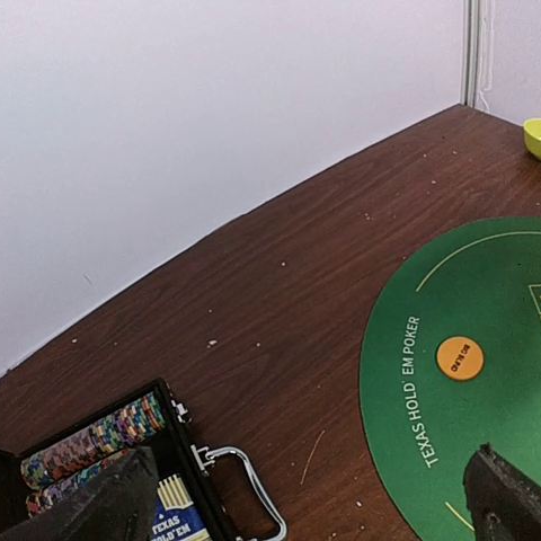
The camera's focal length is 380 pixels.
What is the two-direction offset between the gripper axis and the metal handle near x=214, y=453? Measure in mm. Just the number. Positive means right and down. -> -87, 187
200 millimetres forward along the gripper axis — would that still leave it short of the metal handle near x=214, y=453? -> No
